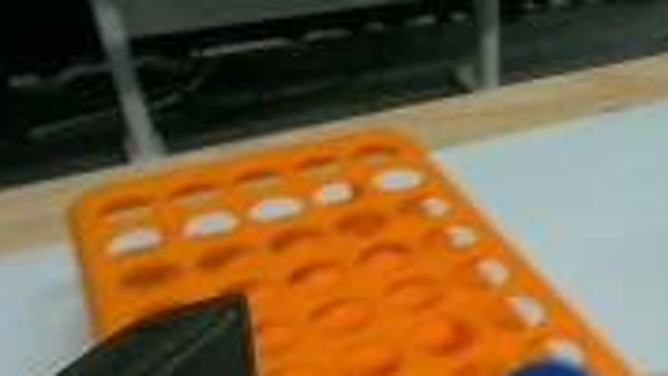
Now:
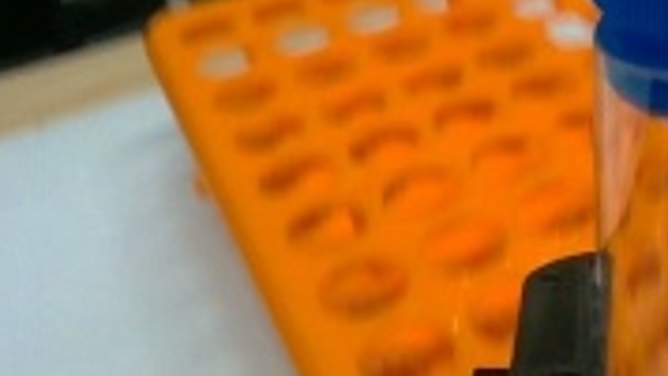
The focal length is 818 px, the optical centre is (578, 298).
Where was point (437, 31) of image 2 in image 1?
[330, 226]
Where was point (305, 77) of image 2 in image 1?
[205, 261]
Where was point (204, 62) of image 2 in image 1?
[118, 236]
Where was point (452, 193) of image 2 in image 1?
out of view
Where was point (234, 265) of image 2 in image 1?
out of view
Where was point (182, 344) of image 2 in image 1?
out of view
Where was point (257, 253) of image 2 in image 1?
out of view
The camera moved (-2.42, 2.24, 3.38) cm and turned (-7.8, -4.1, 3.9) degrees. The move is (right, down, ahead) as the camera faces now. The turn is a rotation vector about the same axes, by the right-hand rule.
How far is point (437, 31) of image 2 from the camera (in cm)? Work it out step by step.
Same point in image 1: (330, 226)
Lens distortion: small
Without the rotation = (330, 226) rotated by (7.8, 4.1, -3.9) degrees = (380, 130)
Disparity in y = 130 - 31 = 99 px
Pixels from centre = 130 - 298 = -168 px
Depth = (focal length * move down - pixels from centre * move ahead) / disparity = (818 * 2.24 - (-168) * 3.38) / 99 = (1832.32 - (-567.84)) / 99 = 2400.16 / 99 = 24.2 cm
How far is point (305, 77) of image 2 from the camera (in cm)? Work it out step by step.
Same point in image 1: (205, 261)
Lens distortion: small
Without the rotation = (205, 261) rotated by (7.8, 4.1, -3.9) degrees = (264, 174)
Disparity in y = 174 - 77 = 97 px
Pixels from centre = 174 - 298 = -124 px
Depth = (focal length * move down - pixels from centre * move ahead) / disparity = (818 * 2.24 - (-124) * 3.38) / 97 = (1832.32 - (-419.12)) / 97 = 2251.44 / 97 = 23.2 cm
